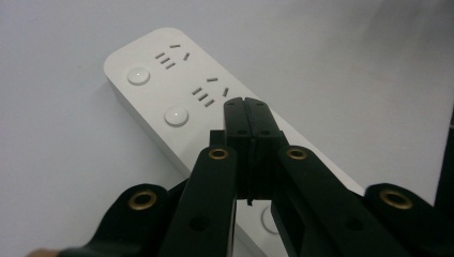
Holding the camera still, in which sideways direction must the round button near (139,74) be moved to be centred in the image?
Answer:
Right.
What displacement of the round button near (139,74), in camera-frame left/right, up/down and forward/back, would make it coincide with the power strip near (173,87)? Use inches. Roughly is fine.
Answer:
Right: 1 in; down: 0 in; back: 0 in.
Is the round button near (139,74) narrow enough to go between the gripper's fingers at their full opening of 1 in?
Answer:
Yes.
